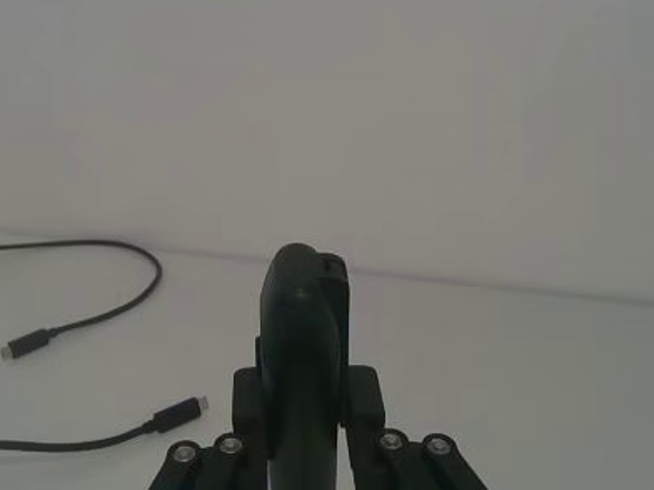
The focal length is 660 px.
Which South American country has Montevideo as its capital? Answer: Uruguay
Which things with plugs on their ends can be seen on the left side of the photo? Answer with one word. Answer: Cables
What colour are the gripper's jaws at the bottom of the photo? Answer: Black
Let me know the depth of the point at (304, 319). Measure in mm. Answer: 154 mm
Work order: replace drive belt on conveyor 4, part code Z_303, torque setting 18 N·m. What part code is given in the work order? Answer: The part code given is Z_303.
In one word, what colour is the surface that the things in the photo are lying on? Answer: White
